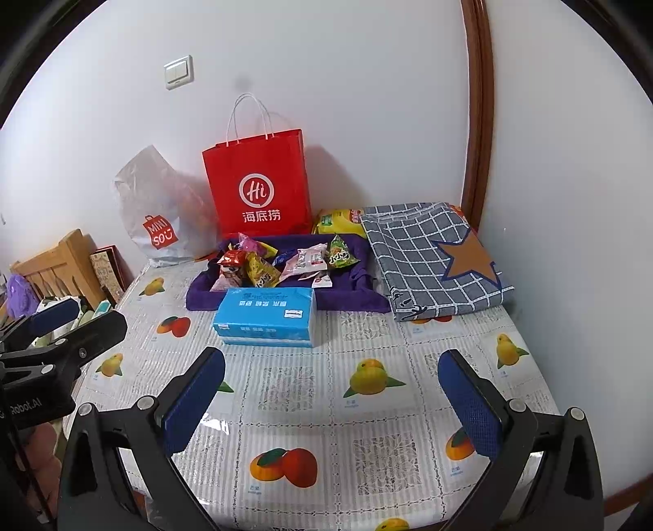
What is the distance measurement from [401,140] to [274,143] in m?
0.337

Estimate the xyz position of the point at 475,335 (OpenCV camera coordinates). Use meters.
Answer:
(0.247, 0.099, 0.374)

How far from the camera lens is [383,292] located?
456 millimetres

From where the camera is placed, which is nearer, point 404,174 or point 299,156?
point 299,156

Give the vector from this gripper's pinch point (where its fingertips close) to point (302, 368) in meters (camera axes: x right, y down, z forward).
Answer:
(-0.044, 0.098, 0.227)

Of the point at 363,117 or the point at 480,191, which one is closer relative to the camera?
the point at 363,117

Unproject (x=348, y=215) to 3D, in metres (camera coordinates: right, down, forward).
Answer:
(0.045, -0.160, 0.633)

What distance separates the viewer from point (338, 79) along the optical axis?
1.559 feet

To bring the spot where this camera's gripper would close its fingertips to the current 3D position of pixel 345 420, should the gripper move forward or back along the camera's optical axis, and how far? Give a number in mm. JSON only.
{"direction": "forward", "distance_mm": 156}

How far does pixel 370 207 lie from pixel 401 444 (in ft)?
1.769

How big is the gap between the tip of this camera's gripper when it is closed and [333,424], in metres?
0.215

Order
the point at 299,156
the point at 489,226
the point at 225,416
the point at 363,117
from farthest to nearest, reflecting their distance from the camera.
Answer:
the point at 489,226, the point at 363,117, the point at 299,156, the point at 225,416

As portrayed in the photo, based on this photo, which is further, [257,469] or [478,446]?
[257,469]

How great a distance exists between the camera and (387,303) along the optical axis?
440mm

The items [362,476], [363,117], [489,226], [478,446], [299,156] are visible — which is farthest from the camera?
[489,226]

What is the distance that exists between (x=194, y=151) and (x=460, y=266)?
0.731 m

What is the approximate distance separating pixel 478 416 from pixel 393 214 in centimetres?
58.5

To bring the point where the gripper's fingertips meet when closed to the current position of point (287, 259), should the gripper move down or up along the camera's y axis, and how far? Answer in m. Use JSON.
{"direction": "up", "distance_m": 0.076}

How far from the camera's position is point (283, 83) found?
0.474 m

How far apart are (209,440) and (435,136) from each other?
2.664 ft

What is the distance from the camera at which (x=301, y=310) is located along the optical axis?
0.369 metres

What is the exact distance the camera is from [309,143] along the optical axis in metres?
0.578

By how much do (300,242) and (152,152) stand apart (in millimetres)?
437

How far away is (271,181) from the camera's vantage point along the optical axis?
516 millimetres

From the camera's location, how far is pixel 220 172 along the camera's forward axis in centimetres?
49.5

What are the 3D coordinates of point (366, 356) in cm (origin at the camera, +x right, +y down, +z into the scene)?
(5.3, 11.9, 36.6)

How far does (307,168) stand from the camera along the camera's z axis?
619 mm
